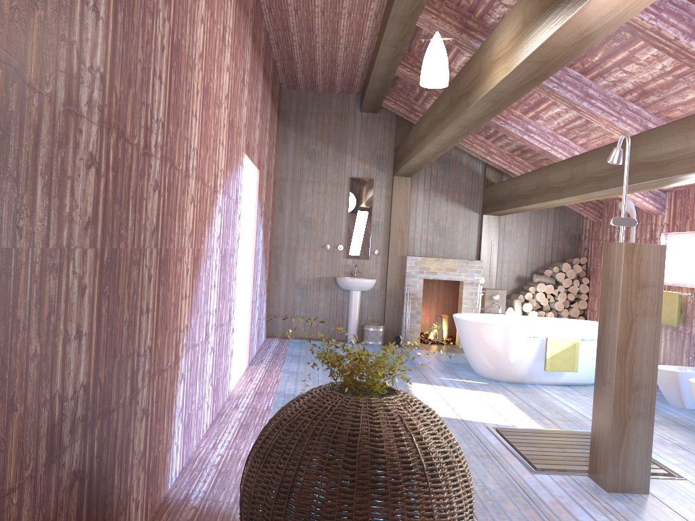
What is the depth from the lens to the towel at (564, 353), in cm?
630.6
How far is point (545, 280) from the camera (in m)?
8.631
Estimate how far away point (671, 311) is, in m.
6.466
